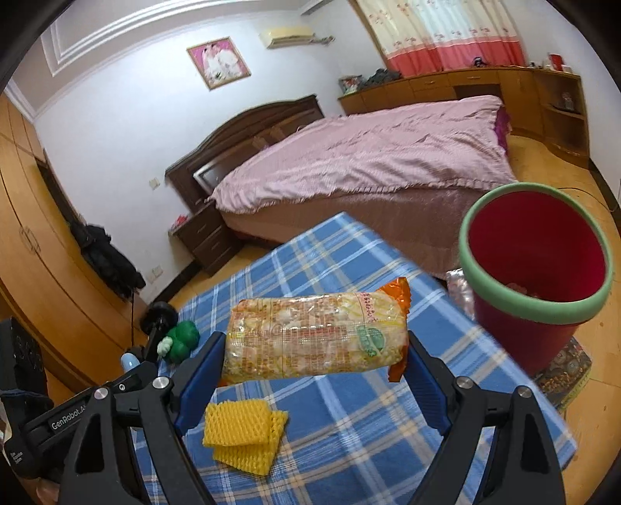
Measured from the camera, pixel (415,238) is 729 millimeters away.
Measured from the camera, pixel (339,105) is 2890 millimeters away.
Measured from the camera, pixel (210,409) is 222 millimeters away.
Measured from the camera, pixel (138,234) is 1704 millimeters away.
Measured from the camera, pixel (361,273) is 332 millimeters away.
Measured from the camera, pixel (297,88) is 2399 millimeters away.
